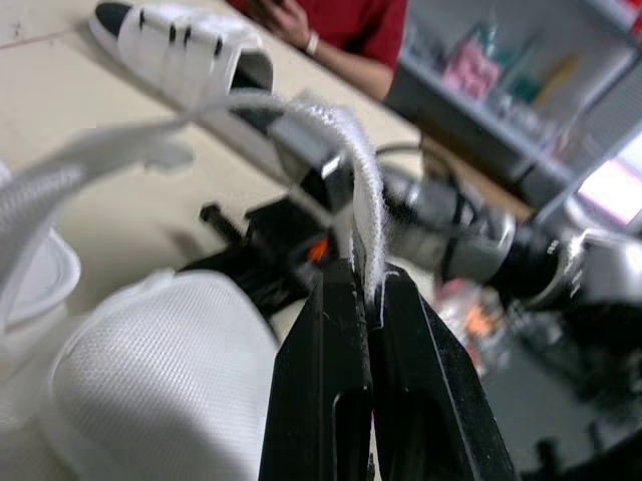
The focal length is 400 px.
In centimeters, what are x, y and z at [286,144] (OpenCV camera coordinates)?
(-1.7, -4.5, 18.2)

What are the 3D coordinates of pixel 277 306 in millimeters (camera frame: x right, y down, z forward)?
(-25, 37, 224)

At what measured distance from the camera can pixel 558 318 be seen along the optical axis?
31.0cm

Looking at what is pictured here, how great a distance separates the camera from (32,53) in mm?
303

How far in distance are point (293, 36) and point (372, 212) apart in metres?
0.892

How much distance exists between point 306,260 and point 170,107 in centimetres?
23.3

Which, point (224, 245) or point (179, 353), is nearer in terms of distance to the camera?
point (179, 353)

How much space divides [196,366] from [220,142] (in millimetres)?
273

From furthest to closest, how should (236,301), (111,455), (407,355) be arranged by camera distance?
(236,301) > (111,455) > (407,355)

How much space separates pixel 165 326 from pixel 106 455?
0.116 feet

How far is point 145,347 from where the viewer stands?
10.9cm

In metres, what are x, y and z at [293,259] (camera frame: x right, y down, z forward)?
(-0.014, 0.009, 0.193)

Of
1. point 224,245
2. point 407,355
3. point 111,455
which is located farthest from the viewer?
point 224,245

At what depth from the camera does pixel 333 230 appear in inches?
8.11

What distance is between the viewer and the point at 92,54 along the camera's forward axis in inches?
13.42

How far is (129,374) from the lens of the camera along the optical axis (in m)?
0.103

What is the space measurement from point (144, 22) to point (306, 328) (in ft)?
1.193

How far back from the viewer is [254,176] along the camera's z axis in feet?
1.130

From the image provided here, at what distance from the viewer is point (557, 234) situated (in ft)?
0.955

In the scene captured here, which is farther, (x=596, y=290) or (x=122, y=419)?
(x=596, y=290)

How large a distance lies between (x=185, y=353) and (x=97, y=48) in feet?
1.152

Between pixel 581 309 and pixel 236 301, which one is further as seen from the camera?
pixel 581 309

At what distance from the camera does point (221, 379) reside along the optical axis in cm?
12.5
